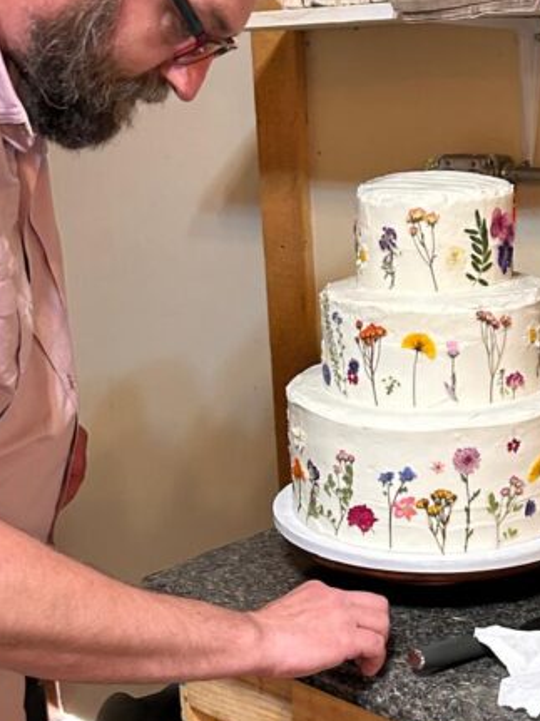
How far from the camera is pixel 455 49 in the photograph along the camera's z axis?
5.21 feet

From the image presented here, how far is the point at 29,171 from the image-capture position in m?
1.11

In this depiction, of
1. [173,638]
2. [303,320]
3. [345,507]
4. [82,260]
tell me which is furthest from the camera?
[82,260]

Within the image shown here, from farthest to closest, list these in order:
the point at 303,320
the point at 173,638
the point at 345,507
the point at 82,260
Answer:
the point at 82,260, the point at 303,320, the point at 345,507, the point at 173,638

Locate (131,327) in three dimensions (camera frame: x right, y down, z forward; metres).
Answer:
(-0.24, -0.05, 2.21)

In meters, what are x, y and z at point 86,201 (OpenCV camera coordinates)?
(-0.32, -0.27, 2.23)

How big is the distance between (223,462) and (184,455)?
0.10m

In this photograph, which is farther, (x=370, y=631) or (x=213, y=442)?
(x=213, y=442)

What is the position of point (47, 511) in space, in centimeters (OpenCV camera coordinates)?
(-22, 15, 121)

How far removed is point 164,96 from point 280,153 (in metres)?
0.67

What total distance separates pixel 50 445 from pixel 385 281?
343 millimetres

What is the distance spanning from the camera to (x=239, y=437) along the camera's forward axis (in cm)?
208

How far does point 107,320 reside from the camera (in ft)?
7.40

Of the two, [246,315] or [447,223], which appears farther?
[246,315]

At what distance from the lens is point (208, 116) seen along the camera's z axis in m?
1.98

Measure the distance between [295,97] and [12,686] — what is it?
37.0 inches

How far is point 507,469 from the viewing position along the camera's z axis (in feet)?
3.58

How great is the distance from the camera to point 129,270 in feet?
7.15

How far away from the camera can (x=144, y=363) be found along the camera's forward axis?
2.21m

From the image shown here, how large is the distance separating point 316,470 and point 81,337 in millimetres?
1244

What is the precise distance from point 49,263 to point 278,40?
0.68 m

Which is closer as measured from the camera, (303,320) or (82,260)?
(303,320)

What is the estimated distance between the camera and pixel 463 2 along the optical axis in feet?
4.28
